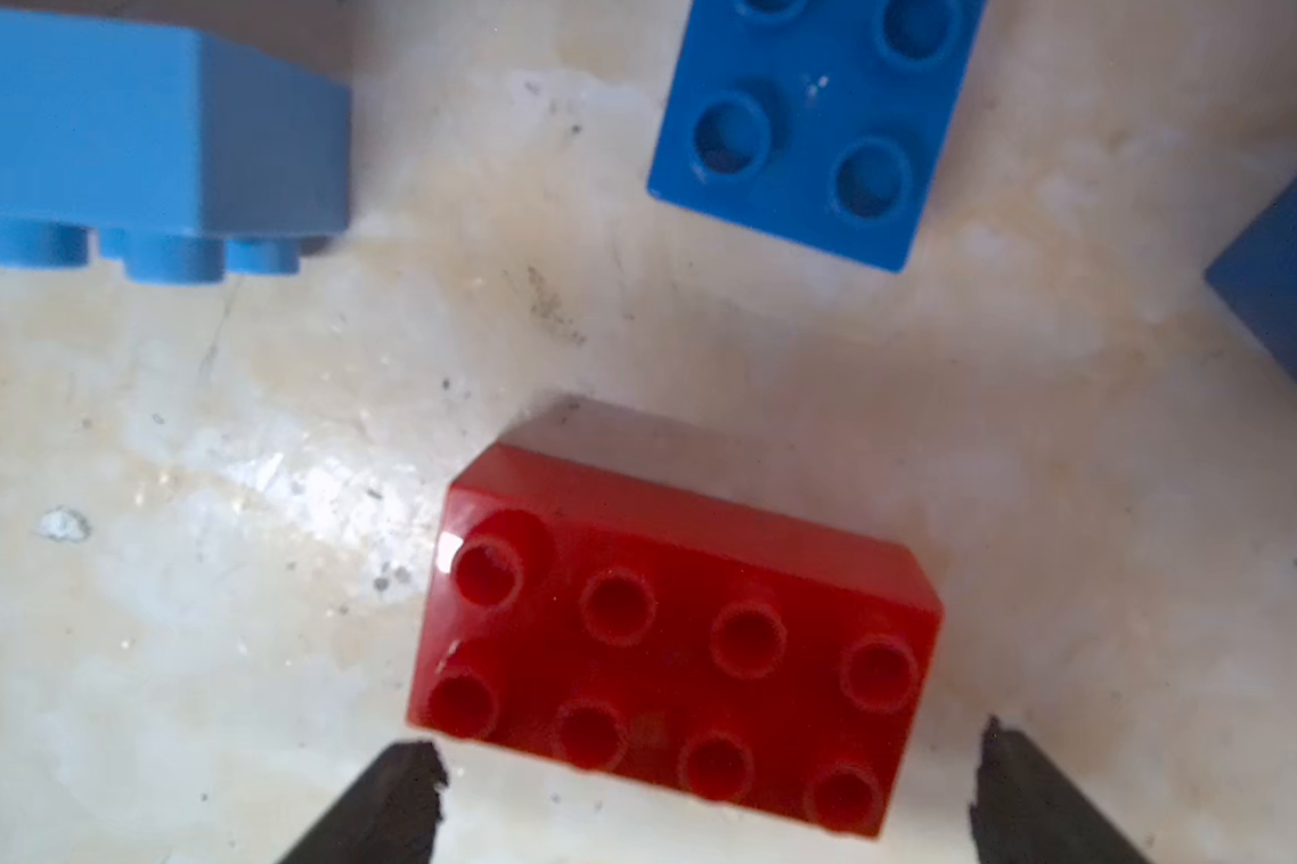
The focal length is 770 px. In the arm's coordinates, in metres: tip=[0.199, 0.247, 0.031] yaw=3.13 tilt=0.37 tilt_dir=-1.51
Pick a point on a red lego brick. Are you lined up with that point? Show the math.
Red lego brick: pixel (678, 640)
Spot straight below the gripper: (699, 804)
Error right in the picture ≈ -0.002 m
Error up in the picture ≈ 0.020 m
Picture right, in the arm's axes = (cos(yaw), sin(yaw)) = (cos(3.13), sin(3.13)) = (-1.000, 0.012)
Picture up, in the arm's axes = (-sin(yaw), cos(yaw)) = (-0.012, -1.000)
Move = error right × picture right + error up × picture up = -0.002 × (-1.000, 0.012) + 0.020 × (-0.012, -1.000) = (0.002, -0.020) m
Goal = tip + move = (0.199, 0.247) + (0.002, -0.020) = (0.201, 0.227) m
Length of the move = √(0.002² + (-0.020)²) = 0.02010 m
Lined up (within 0.02 m)? 0.02010 ≥ 0.02, so no
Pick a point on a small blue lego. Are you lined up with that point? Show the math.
Small blue lego: pixel (830, 37)
Spot straight below the gripper: (699, 804)
Error right in the picture ≈ 0.015 m
Error up in the picture ≈ 0.085 m
Picture right, in the arm's axes = (cos(yaw), sin(yaw)) = (cos(3.13), sin(3.13)) = (-1.000, 0.012)
Picture up, in the arm's axes = (-sin(yaw), cos(yaw)) = (-0.012, -1.000)
Move = error right × picture right + error up × picture up = 0.015 × (-1.000, 0.012) + 0.085 × (-0.012, -1.000) = (-0.016, -0.085) m
Goal = tip + move = (0.199, 0.247) + (-0.016, -0.085) = (0.183, 0.162) m
Length of the move = √((-0.016)² + (-0.085)²) = 0.086 m
Lined up (within 0.02 m)? 0.086 ≥ 0.02, so no
